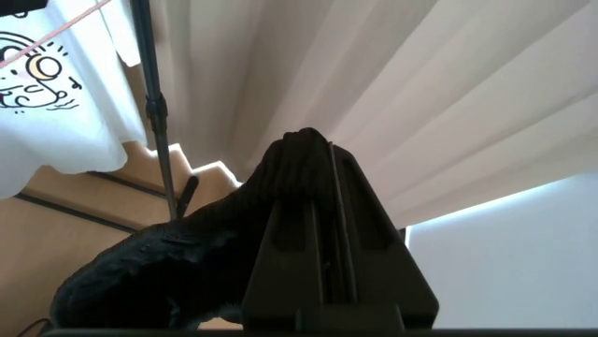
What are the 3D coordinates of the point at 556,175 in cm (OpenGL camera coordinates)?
(68.2, -2.0, -79.3)

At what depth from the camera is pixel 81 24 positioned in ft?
1.70

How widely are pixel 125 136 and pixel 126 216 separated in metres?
0.42

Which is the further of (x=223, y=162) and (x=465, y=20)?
(x=223, y=162)

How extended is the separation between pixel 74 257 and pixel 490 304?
4.511 ft

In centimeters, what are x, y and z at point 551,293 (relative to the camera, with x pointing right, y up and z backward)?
(65.0, -32.1, -77.0)

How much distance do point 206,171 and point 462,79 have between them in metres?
1.04

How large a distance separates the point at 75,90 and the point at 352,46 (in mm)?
561

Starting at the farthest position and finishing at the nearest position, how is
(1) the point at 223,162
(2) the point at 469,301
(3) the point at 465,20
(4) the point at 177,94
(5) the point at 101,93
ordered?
1. (1) the point at 223,162
2. (2) the point at 469,301
3. (4) the point at 177,94
4. (5) the point at 101,93
5. (3) the point at 465,20

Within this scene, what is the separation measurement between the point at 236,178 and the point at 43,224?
70.6 centimetres

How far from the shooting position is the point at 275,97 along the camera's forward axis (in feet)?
2.67

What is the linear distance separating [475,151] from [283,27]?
58.0 centimetres

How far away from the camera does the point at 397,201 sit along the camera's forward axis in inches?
46.55

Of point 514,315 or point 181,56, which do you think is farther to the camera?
point 514,315

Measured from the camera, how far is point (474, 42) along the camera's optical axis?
0.52 m

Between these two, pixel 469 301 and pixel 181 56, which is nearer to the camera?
pixel 181 56

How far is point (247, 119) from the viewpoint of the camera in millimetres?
940

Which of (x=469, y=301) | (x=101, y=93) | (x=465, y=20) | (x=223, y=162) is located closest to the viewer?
(x=465, y=20)

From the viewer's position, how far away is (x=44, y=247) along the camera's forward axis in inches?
40.35

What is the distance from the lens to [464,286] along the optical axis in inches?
40.94

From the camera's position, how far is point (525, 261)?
85.6cm

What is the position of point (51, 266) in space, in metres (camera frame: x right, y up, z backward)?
(-0.828, -0.331, -1.011)

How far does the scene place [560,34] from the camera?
467 mm
